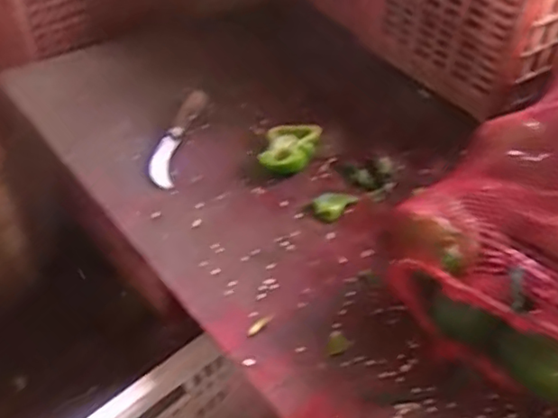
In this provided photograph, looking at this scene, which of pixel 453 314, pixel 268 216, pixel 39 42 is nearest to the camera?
pixel 453 314

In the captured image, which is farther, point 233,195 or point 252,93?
point 252,93

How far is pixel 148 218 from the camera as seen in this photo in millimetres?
719

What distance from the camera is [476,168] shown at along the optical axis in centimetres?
57.6

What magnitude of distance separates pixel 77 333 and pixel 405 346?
64.1cm

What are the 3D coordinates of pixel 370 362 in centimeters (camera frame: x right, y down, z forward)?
(8.9, 15.0, 58.1)

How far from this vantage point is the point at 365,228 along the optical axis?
27.68 inches

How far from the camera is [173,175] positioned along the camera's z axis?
0.783m

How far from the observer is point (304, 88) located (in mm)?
1016

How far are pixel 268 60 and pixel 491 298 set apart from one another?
2.152ft

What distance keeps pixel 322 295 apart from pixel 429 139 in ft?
1.158

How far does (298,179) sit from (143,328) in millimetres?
424

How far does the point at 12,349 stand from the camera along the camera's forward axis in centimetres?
101.4

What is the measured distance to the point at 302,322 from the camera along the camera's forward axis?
614mm

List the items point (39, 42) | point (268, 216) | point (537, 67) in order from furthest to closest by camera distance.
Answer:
point (39, 42)
point (537, 67)
point (268, 216)

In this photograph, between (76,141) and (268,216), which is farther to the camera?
(76,141)

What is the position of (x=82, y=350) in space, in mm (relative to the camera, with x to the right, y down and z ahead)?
(-328, 237, 1013)

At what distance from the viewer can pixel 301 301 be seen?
63.5 centimetres

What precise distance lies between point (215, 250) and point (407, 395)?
0.858ft

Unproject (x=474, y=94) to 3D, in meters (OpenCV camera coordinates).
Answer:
(0.293, -0.172, 0.887)

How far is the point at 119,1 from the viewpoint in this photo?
1.212 meters

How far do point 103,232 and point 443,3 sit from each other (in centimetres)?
64.1

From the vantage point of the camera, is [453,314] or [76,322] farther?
[76,322]
